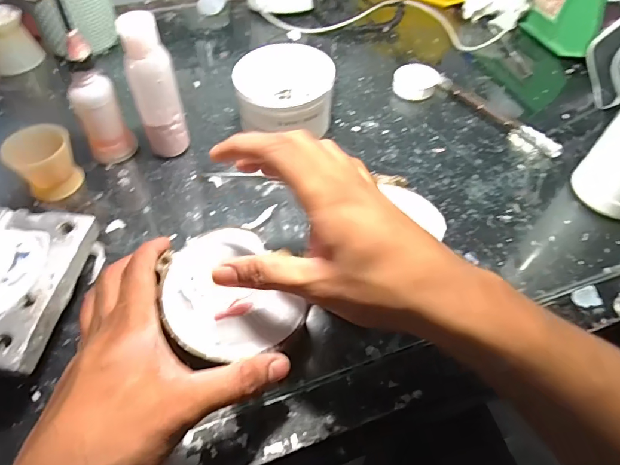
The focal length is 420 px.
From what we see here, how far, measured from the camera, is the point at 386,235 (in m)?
0.216

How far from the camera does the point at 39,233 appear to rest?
0.954ft

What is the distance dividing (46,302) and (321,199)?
0.618 feet

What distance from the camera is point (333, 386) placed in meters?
0.279

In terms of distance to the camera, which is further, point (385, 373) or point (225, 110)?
point (225, 110)

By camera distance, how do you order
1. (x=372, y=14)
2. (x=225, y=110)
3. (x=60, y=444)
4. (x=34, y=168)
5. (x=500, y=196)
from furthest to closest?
(x=372, y=14), (x=225, y=110), (x=500, y=196), (x=34, y=168), (x=60, y=444)

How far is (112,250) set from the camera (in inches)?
12.93

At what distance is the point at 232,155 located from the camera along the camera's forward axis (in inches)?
9.81

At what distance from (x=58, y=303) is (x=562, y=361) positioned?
0.295 meters

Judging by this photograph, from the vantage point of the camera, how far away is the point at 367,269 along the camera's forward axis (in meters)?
0.214

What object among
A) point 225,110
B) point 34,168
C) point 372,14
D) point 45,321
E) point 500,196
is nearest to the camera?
point 45,321

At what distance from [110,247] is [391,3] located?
0.483m

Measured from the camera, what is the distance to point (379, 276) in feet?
0.697

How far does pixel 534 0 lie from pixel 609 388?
53.5 centimetres

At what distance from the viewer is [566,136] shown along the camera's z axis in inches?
17.85

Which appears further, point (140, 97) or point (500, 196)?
point (500, 196)

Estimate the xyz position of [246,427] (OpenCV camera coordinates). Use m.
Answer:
(-0.040, 0.122, 0.259)

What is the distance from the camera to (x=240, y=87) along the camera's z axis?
37.8cm

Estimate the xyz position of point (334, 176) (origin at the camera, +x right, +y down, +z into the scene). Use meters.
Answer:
(0.014, -0.032, 0.240)

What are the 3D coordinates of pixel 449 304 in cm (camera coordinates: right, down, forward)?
(6.8, 3.5, 20.9)

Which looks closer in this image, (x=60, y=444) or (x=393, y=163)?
(x=60, y=444)

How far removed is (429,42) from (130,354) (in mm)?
530

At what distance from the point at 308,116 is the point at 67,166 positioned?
0.221 metres
